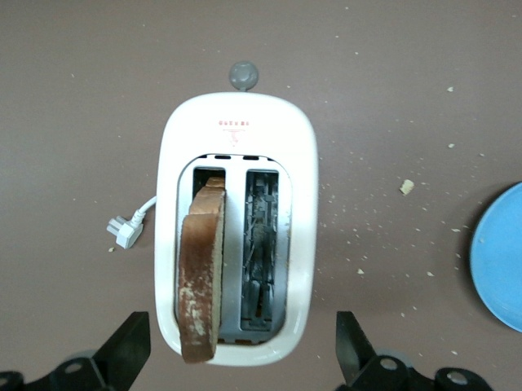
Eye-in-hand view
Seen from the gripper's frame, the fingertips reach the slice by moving 0.025 m left, 0.025 m up and 0.011 m forward.
